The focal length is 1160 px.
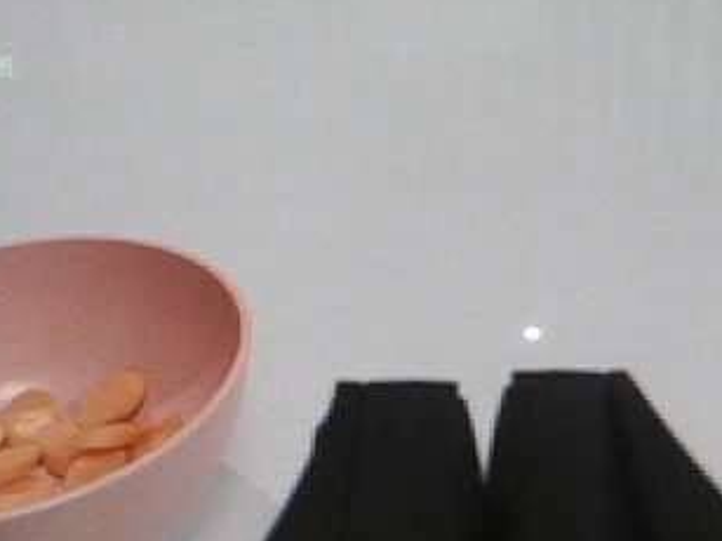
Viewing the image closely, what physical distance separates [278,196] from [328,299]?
92mm

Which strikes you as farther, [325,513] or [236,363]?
[236,363]

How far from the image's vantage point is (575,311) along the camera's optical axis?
44.0 centimetres

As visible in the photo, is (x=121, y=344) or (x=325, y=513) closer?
(x=325, y=513)

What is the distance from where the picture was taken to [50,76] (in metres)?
0.668

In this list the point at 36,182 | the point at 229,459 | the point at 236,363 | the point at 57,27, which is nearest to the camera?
the point at 236,363

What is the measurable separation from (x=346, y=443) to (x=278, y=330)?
1.120ft

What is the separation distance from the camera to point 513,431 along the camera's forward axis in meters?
0.098

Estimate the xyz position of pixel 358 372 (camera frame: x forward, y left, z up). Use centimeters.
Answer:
(41.4, 0.1, -3.6)

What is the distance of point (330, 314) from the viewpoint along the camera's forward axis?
447mm

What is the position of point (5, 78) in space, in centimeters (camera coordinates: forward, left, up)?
(66.8, 20.0, 10.9)

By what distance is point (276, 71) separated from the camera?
0.658 m

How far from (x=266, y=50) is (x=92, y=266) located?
32.9 cm

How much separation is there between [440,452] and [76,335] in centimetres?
30.8

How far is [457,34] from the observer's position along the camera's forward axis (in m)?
0.697

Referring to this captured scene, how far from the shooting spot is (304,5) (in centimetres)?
75.6

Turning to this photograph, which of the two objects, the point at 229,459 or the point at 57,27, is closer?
the point at 229,459

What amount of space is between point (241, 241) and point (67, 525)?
226 mm

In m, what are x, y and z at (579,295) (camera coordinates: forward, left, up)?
(0.449, -0.085, -0.010)

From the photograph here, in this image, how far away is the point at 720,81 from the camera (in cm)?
61.7

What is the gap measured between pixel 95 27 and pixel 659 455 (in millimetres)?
692

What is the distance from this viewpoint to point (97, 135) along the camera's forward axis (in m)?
0.599

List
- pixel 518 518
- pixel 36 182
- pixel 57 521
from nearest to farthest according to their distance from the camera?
pixel 518 518, pixel 57 521, pixel 36 182
